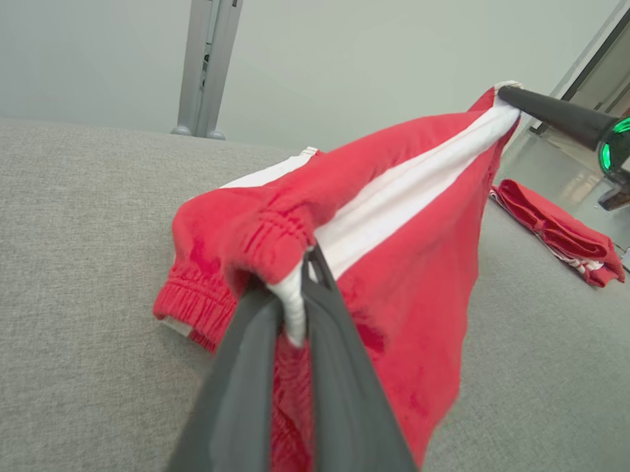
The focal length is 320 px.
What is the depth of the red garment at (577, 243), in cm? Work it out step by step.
Physical size ≈ 20.7 cm
Edge pixels: (502, 181), (623, 281)
Size in the image = √((623 − 502)² + (281 − 181)²) = 157 px
Distance from the camera = focal length × physical size / size in the image = 320 × 20.7 / 157 = 42.2 cm
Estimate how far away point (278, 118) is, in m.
0.689
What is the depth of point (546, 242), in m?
0.418
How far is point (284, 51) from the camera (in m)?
0.599
